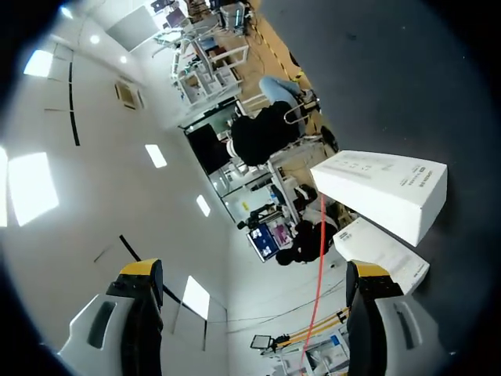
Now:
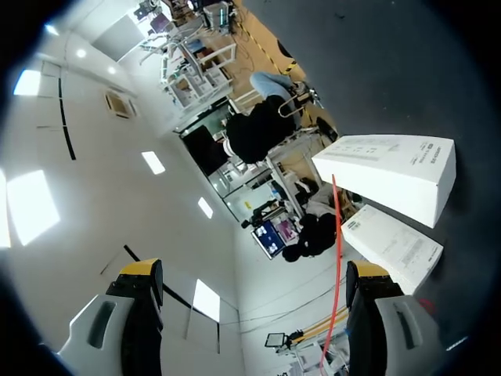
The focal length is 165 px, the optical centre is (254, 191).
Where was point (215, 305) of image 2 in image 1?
[205, 302]
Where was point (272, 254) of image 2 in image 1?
[265, 257]
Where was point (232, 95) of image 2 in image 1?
[240, 97]
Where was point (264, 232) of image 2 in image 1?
[259, 234]
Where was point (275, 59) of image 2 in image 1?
[285, 64]
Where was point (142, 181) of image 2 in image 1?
[143, 173]
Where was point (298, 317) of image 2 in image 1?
[285, 322]
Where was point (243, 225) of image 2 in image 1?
[239, 226]
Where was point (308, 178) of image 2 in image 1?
[308, 185]
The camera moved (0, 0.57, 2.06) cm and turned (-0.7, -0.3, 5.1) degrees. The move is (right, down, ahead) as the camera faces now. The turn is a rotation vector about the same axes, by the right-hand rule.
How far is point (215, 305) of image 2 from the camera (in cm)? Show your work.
In image 1: (205, 302)
Lens distortion: too large to triangulate
Depth ~ 222.6 cm
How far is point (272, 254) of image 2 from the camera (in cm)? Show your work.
In image 1: (265, 257)
Lens distortion: small
Corrected for the turn = (265, 257) rotated by (0.7, 0.3, -5.1) degrees = (272, 253)
Parallax in y = 253 - 254 = -1 px, too small to triangulate
Depth ~ 254.5 cm
